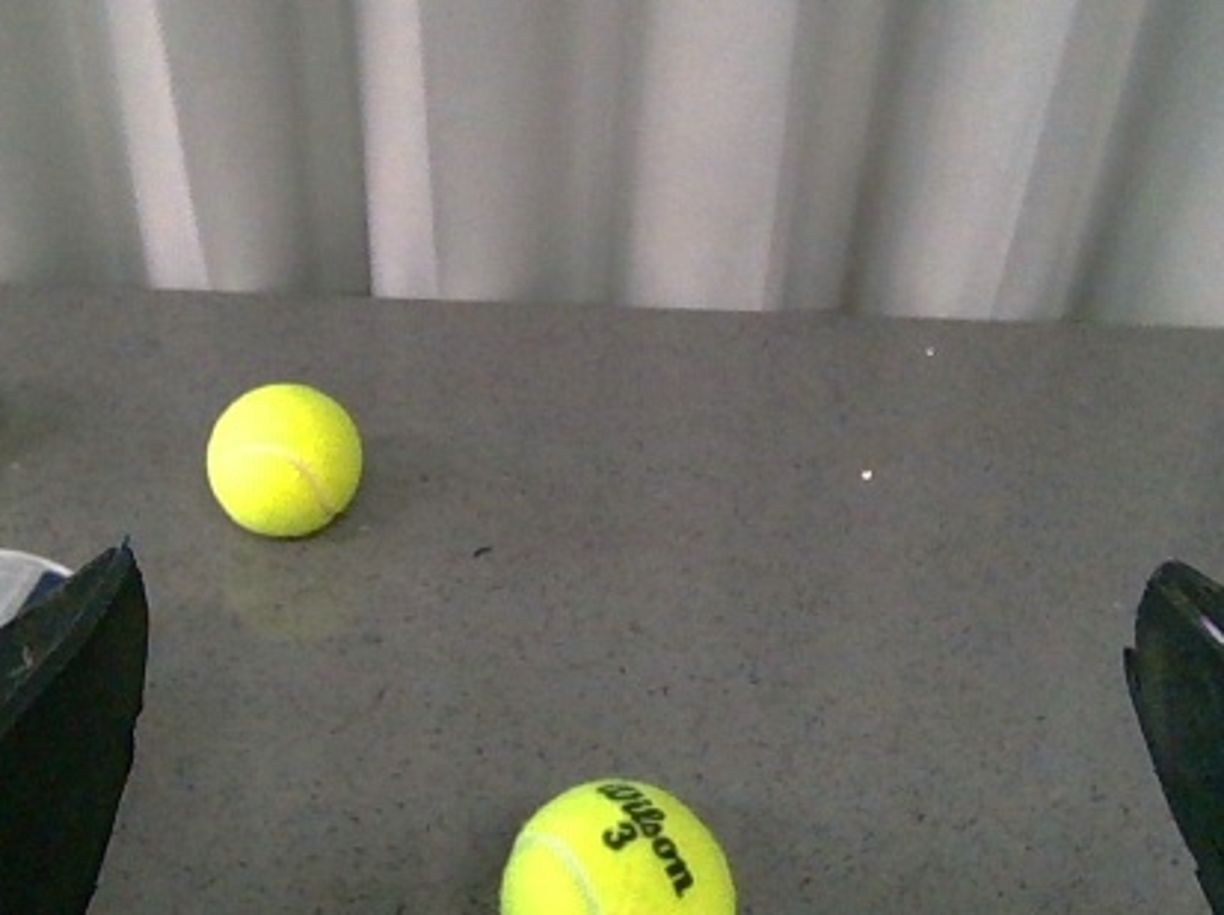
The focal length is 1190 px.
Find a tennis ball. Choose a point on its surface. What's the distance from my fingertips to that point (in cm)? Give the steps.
Where the fingertips would meet: at (619, 590), depth ≈ 10.0 cm
Tennis ball: at (620, 898), depth ≈ 31.7 cm
Ahead = object depth - fingertip depth = 31.7 - 10.0 = 21.7 cm
Right of the fingertips ≈ 1.8 cm
Down from the fingertips ≈ 13.2 cm
Total distance = √(ahead² + right² + down²) = √(21.7² + 1.8² + 13.2²) = 25.5 cm
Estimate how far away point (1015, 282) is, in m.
0.71
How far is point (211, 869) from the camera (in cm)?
38.8
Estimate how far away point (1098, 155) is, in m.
0.67
